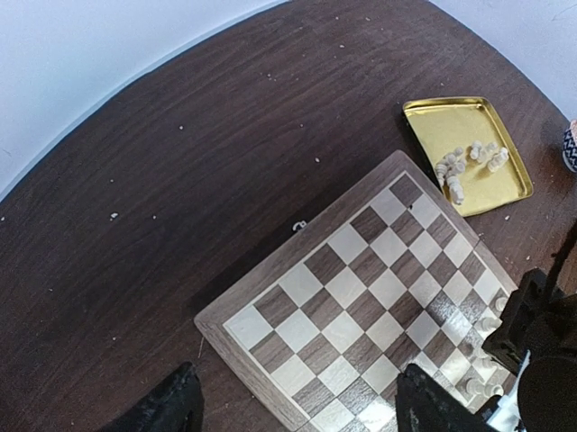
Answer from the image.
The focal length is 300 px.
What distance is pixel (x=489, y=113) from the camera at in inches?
16 inches.
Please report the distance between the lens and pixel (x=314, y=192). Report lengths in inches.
13 inches.
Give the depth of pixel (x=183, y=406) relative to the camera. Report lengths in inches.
3 inches.
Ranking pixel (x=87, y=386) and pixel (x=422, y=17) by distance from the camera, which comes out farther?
Pixel (x=422, y=17).
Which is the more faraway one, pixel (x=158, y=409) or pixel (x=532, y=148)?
Pixel (x=532, y=148).
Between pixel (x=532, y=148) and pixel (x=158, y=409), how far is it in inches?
23 inches.
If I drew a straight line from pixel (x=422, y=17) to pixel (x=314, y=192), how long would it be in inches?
19 inches.
